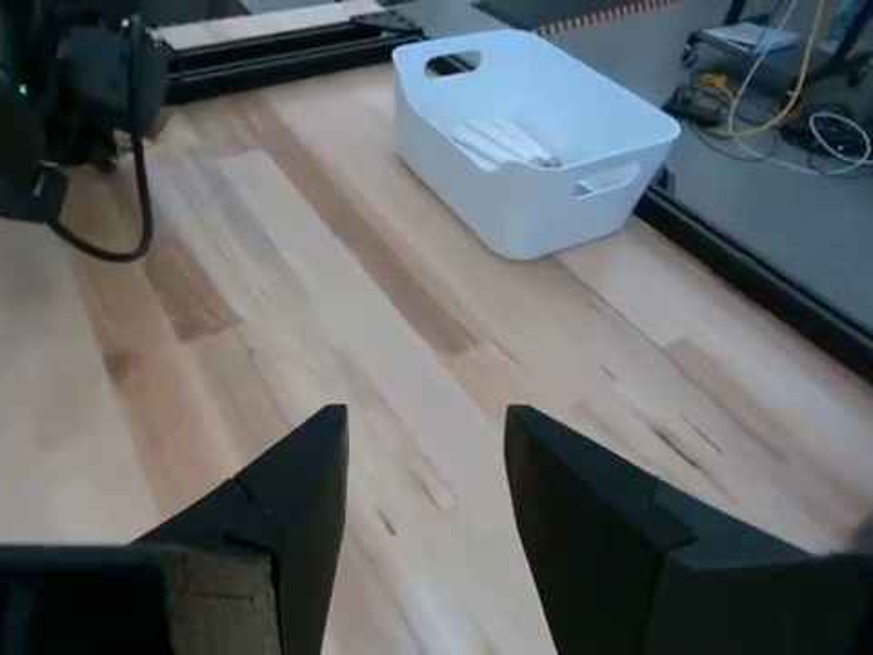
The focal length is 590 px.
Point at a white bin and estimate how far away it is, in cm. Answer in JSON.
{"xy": [537, 126], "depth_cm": 52.6}
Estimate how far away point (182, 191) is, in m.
0.462
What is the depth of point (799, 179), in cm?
214.0
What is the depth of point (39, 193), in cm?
35.5
